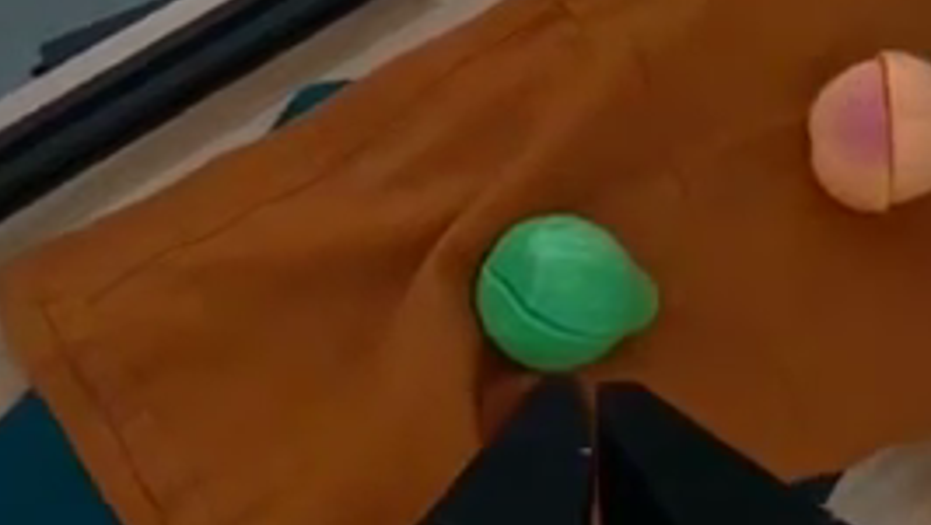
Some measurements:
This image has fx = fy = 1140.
In reality, the green fruit @ <565, 288> is two inches wide.
The green fruit @ <565, 288> is at a depth of fourteen inches.
From where the picture was taken, the orange cloth @ <267, 376> is about fifteen inches away.
